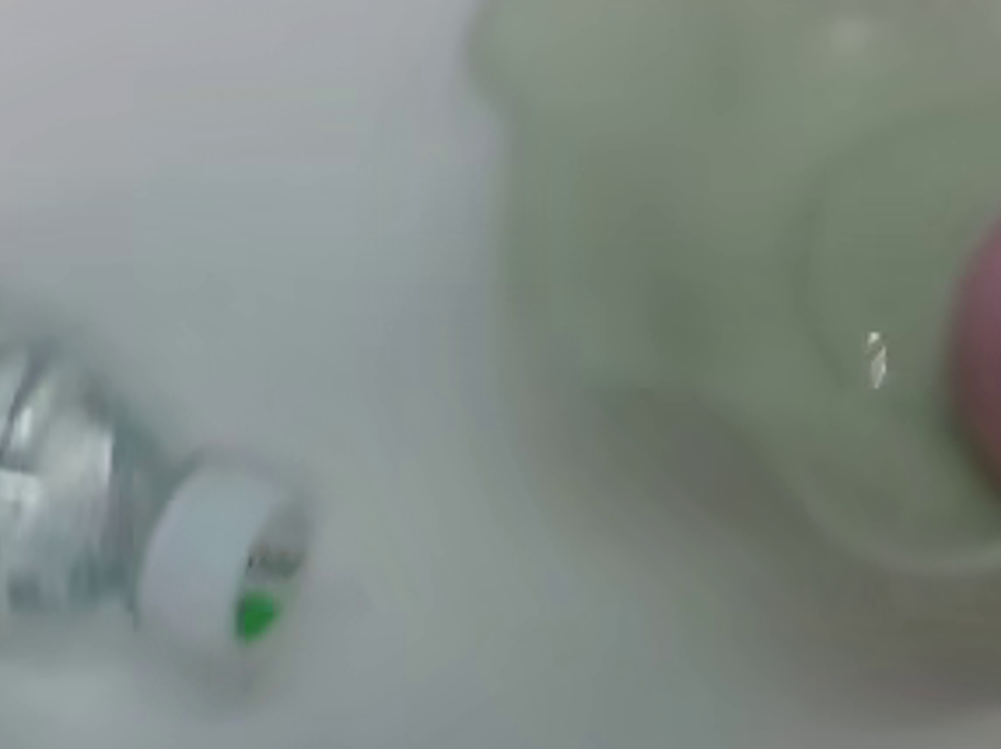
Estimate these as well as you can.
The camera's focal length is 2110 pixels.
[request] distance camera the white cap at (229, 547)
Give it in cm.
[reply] About 35.1 centimetres.
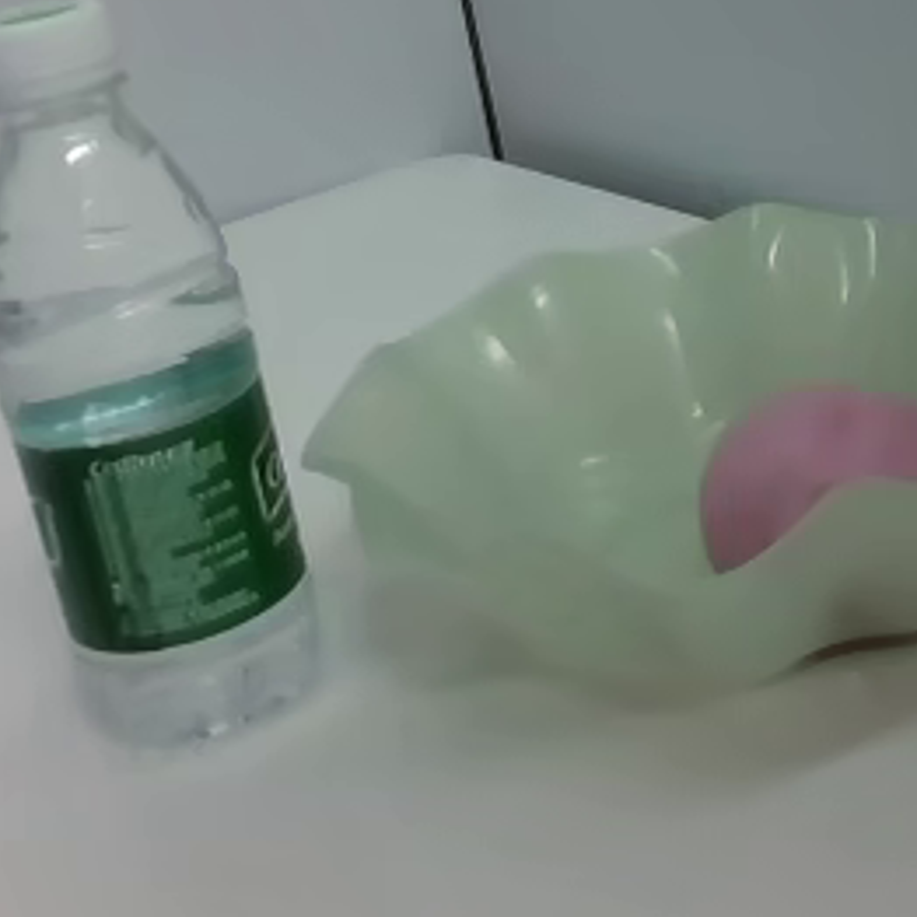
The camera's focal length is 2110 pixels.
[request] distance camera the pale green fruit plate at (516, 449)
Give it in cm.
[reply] About 58.7 centimetres.
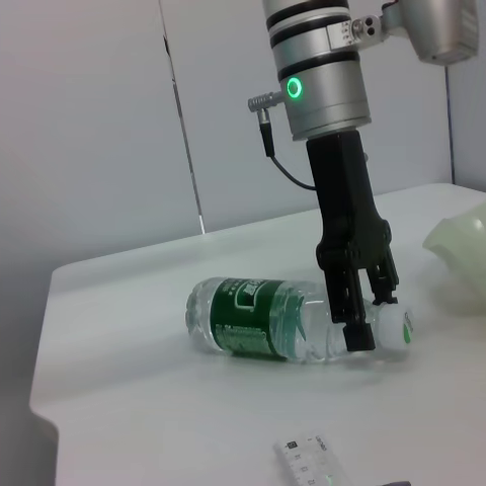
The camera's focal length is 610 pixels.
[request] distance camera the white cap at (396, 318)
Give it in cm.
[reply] About 42.5 centimetres.
